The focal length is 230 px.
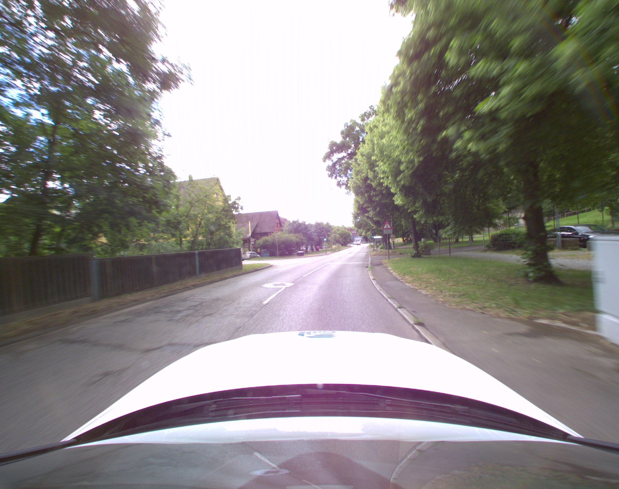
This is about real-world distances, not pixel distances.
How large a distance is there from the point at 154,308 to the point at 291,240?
97.8ft

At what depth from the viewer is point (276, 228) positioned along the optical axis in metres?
59.7

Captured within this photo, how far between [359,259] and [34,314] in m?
21.9

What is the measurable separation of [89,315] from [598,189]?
384 inches

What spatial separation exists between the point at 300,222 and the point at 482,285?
40.5 metres

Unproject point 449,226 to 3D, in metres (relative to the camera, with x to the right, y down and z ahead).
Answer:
(5.95, -0.70, 10.15)

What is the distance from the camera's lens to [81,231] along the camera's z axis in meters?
8.34

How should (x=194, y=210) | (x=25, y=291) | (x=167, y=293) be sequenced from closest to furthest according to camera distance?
(x=25, y=291) < (x=167, y=293) < (x=194, y=210)

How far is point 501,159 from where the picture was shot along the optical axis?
13.4 ft

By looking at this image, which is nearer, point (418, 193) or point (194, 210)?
point (418, 193)

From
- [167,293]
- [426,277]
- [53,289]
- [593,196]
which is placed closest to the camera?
[593,196]

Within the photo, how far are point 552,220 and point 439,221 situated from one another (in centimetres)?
310

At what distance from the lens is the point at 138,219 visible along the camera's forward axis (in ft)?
27.6

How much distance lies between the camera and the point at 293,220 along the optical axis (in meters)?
45.1

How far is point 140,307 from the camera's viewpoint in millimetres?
5756

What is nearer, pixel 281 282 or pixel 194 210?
pixel 281 282

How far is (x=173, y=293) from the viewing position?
287 inches

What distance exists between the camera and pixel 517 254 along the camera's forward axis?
256 inches

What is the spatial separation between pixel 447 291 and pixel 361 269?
8.37m

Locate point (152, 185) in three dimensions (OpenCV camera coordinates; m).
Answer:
(-4.53, -1.60, 6.49)

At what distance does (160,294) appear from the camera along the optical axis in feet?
22.8

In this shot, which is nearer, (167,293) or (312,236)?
(167,293)

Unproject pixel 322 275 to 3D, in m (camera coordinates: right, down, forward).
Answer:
(0.43, 1.64, 11.74)
